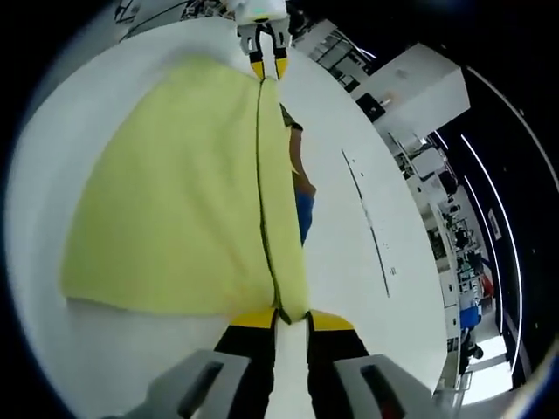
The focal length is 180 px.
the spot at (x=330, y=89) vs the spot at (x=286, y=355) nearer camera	spot at (x=286, y=355)
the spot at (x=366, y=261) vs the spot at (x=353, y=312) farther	spot at (x=366, y=261)
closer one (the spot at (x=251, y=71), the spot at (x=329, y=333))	spot at (x=329, y=333)
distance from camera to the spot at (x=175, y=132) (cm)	12.7
